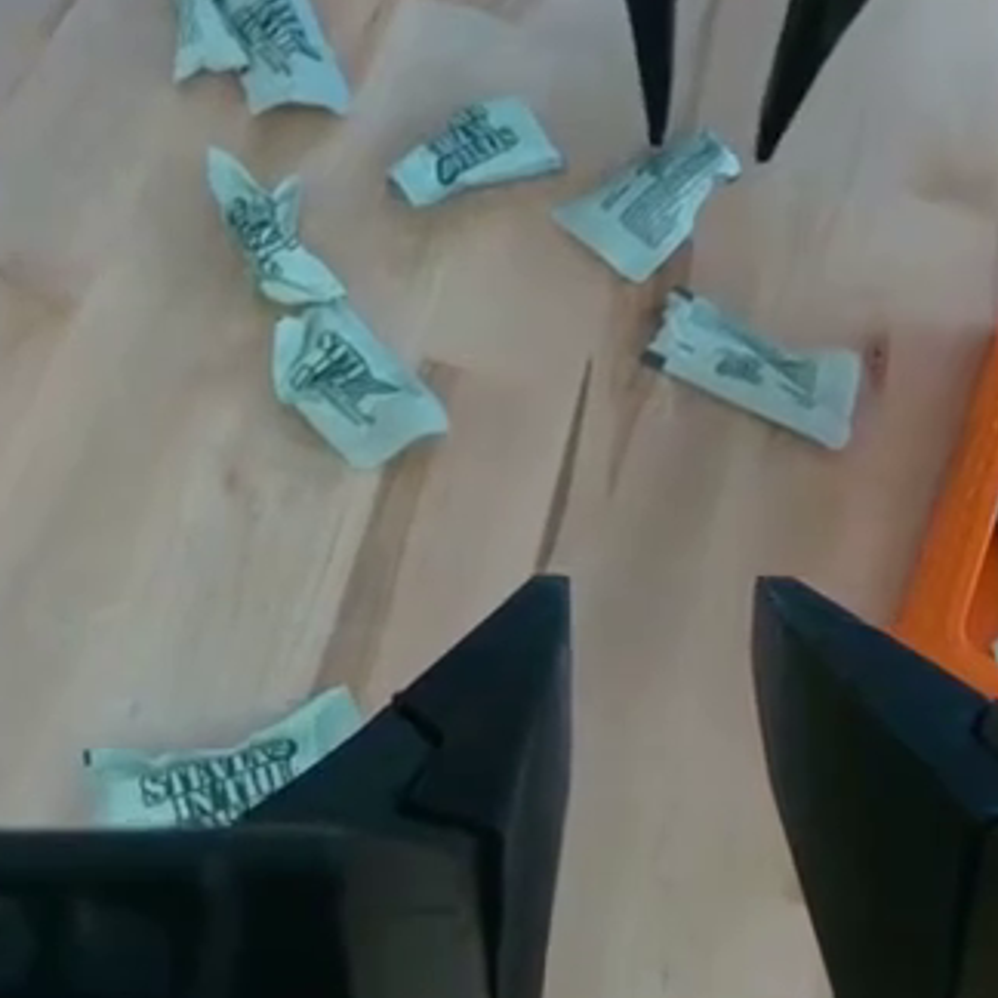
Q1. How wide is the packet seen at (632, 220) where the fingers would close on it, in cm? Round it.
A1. about 3 centimetres

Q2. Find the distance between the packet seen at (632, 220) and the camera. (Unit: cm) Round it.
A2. about 30 centimetres

